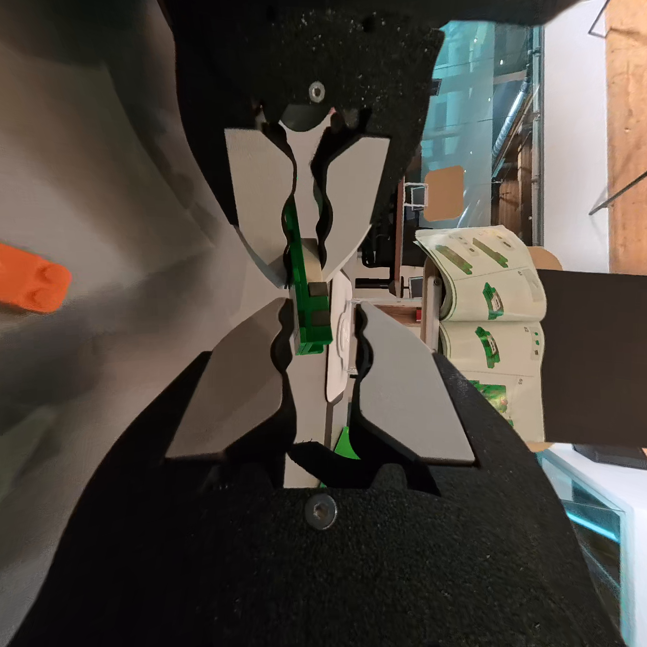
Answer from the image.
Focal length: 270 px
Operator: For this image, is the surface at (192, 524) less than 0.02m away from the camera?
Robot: no
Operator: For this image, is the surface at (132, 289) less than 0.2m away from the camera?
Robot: yes
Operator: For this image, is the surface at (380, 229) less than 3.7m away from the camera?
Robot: yes
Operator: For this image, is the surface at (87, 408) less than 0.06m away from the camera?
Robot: no
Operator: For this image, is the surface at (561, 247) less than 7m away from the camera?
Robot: yes
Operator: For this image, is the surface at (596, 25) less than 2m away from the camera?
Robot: no
